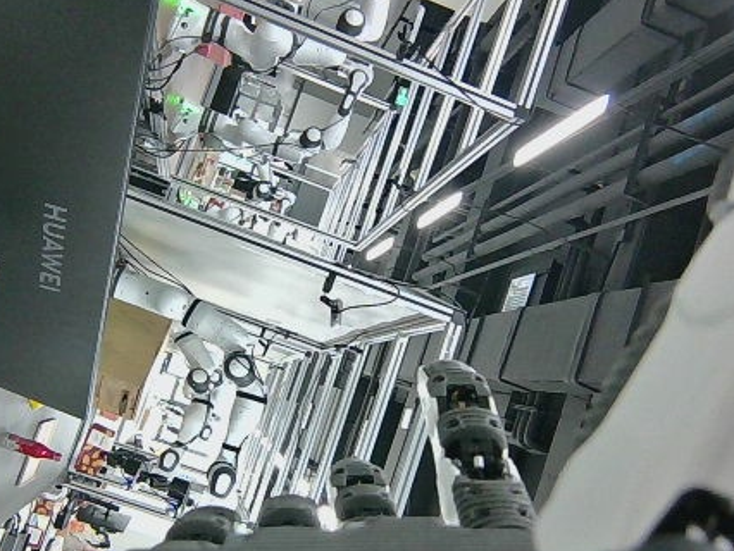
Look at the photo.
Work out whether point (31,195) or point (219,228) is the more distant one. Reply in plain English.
Point (219,228) is the more distant one.
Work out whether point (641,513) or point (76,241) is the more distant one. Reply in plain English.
Point (76,241) is the more distant one.
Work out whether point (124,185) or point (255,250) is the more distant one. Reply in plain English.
Point (255,250) is the more distant one.
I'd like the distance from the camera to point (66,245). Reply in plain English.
Its depth is about 0.659 meters.
